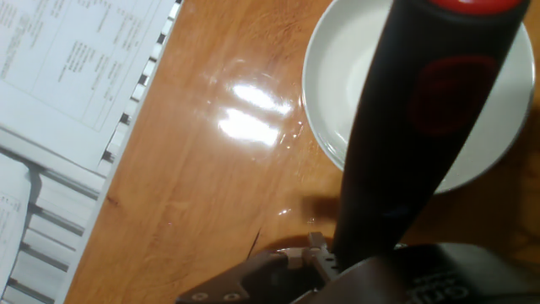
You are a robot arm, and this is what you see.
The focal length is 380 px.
How far do you reckon the spot at pixel column 192, row 133 is from the paper sheets at column 58, row 68?
A) 158mm B) 76mm
-> A) 158mm
How far do you reckon the spot at pixel column 245, row 138 is from the spot at pixel column 450, row 225?
A) 380mm B) 138mm C) 83mm D) 229mm
-> D) 229mm
How far do you reckon the spot at pixel column 292, row 133 is from the spot at pixel column 505, row 148?
A) 133mm B) 270mm C) 190mm
-> C) 190mm
How far do you reckon the spot at pixel column 175, row 97 is from the spot at pixel column 496, row 167?
A) 335mm B) 1081mm C) 186mm D) 602mm
-> A) 335mm
